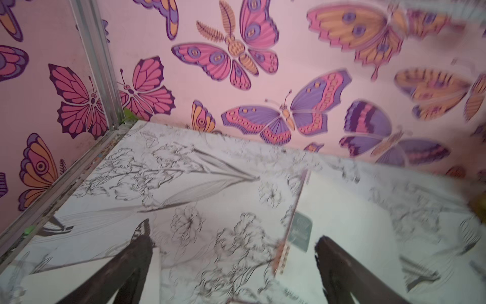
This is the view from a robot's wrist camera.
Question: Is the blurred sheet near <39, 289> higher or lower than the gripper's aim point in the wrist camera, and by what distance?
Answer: down: 13.3cm

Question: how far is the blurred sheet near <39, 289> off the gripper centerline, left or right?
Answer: left: 22.2cm

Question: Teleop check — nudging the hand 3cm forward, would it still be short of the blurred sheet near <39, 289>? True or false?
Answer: true

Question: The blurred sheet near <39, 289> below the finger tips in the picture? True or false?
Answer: true

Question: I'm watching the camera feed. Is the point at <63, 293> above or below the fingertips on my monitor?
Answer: below

